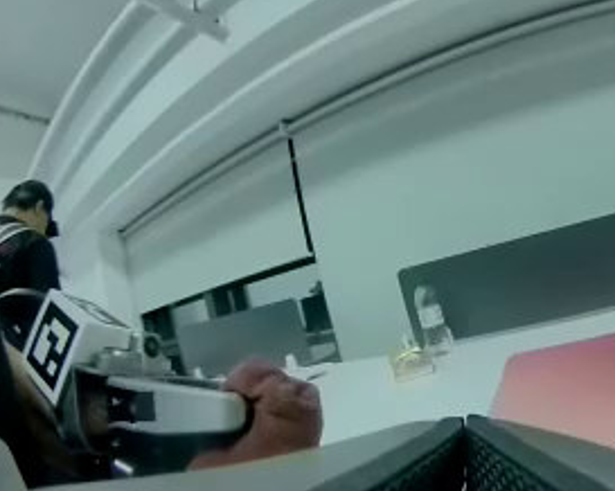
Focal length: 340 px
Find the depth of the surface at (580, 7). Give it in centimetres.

78.2

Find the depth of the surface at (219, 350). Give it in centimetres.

154.5

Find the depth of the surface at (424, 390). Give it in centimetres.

63.6

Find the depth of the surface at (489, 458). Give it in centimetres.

7.9

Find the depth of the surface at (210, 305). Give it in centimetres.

210.3

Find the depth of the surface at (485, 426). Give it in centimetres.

9.1

